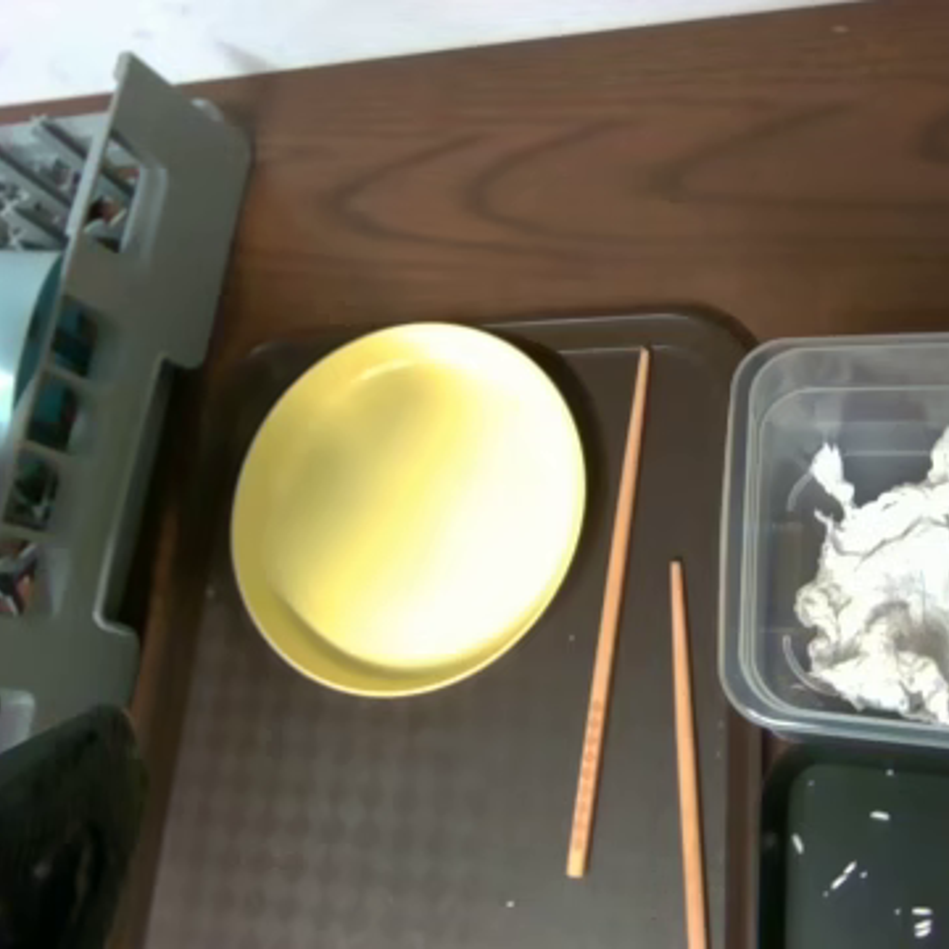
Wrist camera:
To be in line with the yellow plate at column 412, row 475, the fingertips should slide 7.4 cm to the left.
The side offset from the fingertips to the longer chopstick at column 641, row 391 works out to 4.0 cm to the right.
